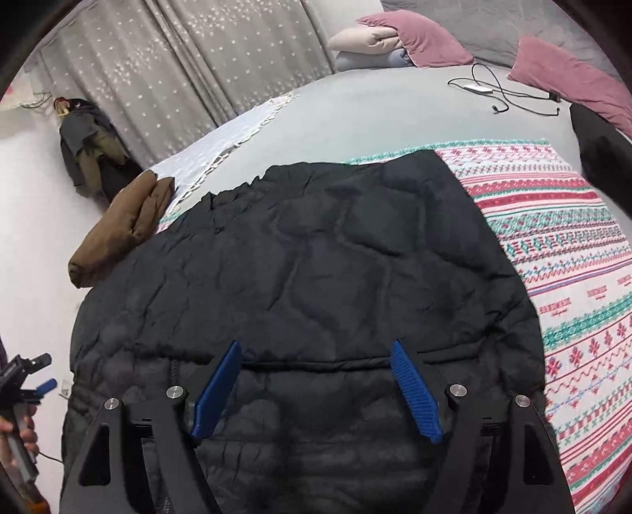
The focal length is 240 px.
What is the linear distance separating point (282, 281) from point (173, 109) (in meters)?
2.012

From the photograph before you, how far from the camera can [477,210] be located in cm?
15.7

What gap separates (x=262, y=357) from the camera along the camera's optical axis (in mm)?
161

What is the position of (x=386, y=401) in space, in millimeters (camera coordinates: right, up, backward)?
(40, -71, -121)

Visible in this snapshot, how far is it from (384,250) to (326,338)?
80 millimetres

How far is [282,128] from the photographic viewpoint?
1.806 feet

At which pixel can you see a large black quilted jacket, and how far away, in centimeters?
(316, 253), 20.3 centimeters

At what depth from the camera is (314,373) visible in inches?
5.69

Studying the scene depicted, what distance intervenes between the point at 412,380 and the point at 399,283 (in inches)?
3.52

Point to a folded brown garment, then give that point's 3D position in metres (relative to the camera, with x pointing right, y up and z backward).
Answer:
[119,225], at (-0.390, 0.101, -0.354)

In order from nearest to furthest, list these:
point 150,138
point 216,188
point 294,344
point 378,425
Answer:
1. point 378,425
2. point 294,344
3. point 216,188
4. point 150,138

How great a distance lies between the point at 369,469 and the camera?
0.329 ft

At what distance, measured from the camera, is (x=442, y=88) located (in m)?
0.477

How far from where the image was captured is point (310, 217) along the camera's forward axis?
228 millimetres

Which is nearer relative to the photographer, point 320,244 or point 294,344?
point 294,344

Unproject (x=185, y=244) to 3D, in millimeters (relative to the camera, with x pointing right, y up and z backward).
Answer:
(-173, 43, -286)

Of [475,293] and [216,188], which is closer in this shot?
[475,293]

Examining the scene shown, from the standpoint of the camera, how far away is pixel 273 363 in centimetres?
15.6

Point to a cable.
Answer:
[502, 95]

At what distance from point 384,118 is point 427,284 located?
41.6 centimetres
